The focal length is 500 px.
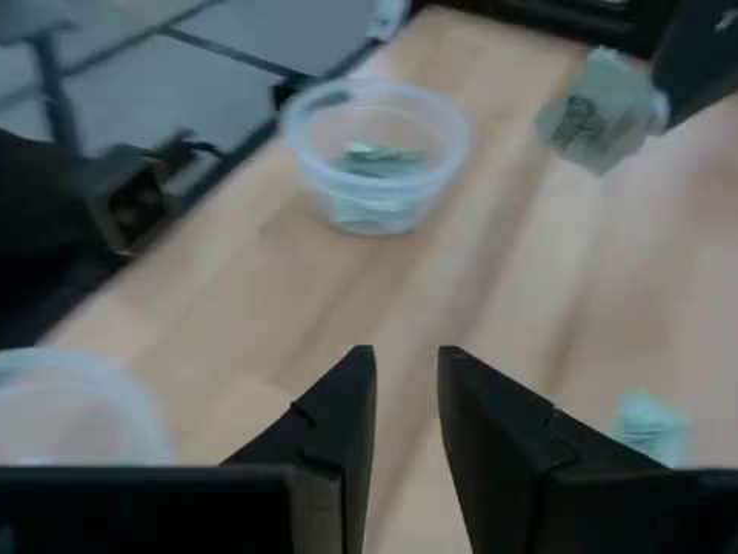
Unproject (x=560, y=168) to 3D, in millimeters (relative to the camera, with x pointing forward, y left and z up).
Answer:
(359, -136, 77)

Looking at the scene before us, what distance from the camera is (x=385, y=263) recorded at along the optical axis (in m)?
0.288

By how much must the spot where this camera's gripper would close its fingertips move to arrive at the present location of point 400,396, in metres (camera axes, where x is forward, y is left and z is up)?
(0.125, -0.007, -0.036)

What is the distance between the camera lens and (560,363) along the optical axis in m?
0.252

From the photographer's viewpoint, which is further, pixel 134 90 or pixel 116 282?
pixel 134 90

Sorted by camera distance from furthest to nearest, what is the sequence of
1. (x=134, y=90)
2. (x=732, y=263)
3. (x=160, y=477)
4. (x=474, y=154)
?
(x=134, y=90) > (x=474, y=154) > (x=732, y=263) > (x=160, y=477)

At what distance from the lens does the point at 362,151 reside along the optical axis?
32.9 cm

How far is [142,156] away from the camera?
0.257 m

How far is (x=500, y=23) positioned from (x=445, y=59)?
0.351ft

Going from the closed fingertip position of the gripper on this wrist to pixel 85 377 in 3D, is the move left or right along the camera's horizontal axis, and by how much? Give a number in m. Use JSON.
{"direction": "left", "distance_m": 0.109}

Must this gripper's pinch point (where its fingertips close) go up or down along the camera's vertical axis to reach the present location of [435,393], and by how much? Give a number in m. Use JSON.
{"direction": "down", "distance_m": 0.035}

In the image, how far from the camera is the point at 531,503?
6.2 centimetres

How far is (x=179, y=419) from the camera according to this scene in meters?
0.219

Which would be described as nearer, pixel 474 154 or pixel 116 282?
pixel 116 282

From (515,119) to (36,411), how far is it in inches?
14.59

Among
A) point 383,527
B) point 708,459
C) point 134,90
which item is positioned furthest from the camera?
point 134,90

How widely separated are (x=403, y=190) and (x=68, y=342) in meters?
0.188

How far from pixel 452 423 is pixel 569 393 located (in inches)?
6.75

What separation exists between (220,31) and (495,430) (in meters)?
2.698

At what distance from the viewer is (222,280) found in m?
0.272

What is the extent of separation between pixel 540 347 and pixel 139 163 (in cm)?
22.7

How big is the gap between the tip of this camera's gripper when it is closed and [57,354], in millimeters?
139

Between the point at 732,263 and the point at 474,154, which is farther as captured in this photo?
the point at 474,154

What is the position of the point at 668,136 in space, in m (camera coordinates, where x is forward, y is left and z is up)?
(0.398, -0.236, 0.111)

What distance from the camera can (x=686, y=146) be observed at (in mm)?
389

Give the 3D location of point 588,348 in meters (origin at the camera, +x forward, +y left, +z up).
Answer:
(0.259, -0.113, -0.037)

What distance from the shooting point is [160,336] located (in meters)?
0.246
